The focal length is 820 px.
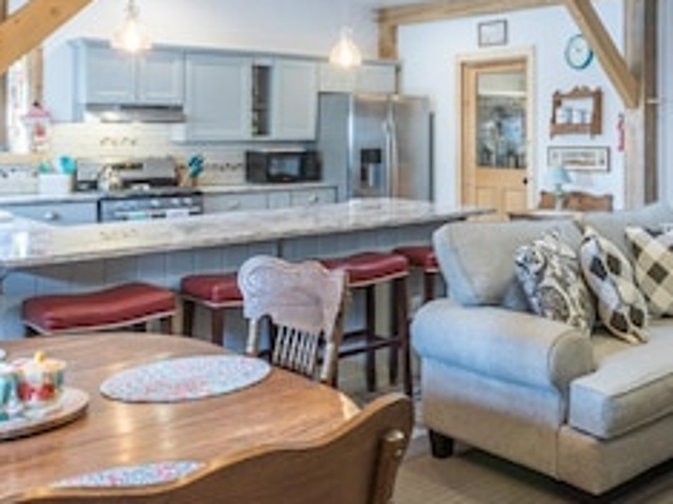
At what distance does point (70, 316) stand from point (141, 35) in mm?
2072

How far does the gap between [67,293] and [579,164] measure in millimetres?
4125

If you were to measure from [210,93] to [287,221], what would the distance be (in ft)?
9.55

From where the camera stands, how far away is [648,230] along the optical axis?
12.9 ft

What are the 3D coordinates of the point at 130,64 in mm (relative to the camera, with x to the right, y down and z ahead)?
(-1471, -1437, 6540)

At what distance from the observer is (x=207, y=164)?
7.37 meters

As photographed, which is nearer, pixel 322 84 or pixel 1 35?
pixel 1 35

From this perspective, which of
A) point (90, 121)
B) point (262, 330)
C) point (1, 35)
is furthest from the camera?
point (90, 121)

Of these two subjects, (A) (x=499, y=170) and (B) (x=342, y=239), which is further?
(A) (x=499, y=170)

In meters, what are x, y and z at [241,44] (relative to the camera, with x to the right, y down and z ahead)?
(-0.77, -1.83, 7.36)

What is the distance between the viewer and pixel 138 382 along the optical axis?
2.16 m

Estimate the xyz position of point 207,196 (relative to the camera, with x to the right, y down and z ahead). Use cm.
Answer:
(-91, -46, 668)

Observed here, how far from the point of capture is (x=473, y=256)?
11.2ft

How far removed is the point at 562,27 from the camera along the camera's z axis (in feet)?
21.1

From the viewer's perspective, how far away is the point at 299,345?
2.50m

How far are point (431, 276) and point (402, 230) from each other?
0.34m

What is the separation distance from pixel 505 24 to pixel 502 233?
3977 mm

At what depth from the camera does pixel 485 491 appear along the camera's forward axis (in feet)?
10.7

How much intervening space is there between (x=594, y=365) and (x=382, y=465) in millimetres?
2125

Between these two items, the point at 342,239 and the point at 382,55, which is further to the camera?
the point at 382,55

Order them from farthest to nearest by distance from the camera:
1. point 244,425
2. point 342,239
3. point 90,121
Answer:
point 90,121 → point 342,239 → point 244,425

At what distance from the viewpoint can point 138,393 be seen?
2082 millimetres

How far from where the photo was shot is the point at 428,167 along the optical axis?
791cm
